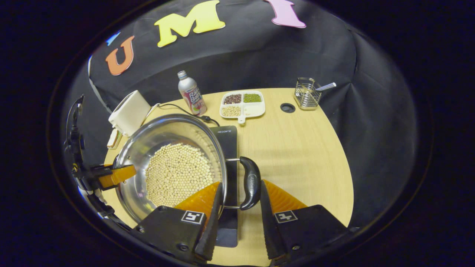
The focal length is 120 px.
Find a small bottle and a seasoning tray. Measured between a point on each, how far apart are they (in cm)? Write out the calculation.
Small bottle: at (188, 89), depth ≈ 33.5 cm
Seasoning tray: at (253, 109), depth ≈ 38.9 cm
Difference across the image ≈ 22.1 cm
Depth difference = 38.9 - 33.5 = 5.4 cm
Distance = √(difference across the image² + depth difference²) = √(22.1² + 5.4²) = 22.8 cm
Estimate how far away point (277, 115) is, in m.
0.369
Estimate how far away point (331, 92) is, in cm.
53.0
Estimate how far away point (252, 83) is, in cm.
57.6
